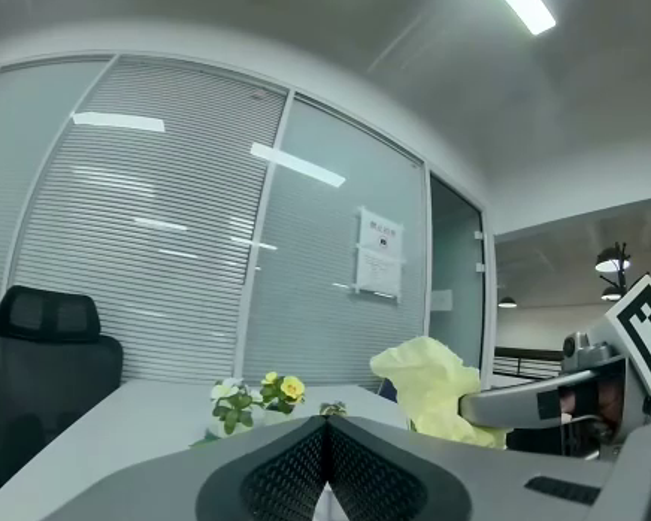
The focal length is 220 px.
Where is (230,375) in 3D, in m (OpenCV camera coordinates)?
(-0.397, 0.464, 0.806)

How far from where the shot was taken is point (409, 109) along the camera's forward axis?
187.7 centimetres

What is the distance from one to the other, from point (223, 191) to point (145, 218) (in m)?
0.36

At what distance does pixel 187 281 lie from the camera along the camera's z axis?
82.7 centimetres

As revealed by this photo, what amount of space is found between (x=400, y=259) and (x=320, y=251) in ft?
1.82

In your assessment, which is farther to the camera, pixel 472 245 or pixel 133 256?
pixel 472 245

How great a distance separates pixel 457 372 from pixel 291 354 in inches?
35.73

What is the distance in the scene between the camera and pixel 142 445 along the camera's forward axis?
0.27m

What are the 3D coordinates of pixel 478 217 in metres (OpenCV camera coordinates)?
(1.628, -0.516, 2.169)

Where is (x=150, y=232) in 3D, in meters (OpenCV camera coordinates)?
(-0.718, -0.142, 0.803)

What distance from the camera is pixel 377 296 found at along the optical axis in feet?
4.08

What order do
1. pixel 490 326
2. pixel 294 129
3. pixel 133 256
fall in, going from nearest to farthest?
pixel 133 256 < pixel 294 129 < pixel 490 326

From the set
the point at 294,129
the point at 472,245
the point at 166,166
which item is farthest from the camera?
the point at 472,245

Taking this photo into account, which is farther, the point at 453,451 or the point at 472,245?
the point at 472,245

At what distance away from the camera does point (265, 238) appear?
40.51 inches

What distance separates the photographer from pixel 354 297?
1174mm

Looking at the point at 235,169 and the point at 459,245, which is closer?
the point at 235,169

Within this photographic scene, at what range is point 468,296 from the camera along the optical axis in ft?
6.54

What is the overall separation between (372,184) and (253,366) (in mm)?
1251

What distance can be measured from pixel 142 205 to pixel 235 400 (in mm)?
911

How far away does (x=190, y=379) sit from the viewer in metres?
0.73

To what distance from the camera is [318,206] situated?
120.0cm

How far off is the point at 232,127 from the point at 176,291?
0.88 m
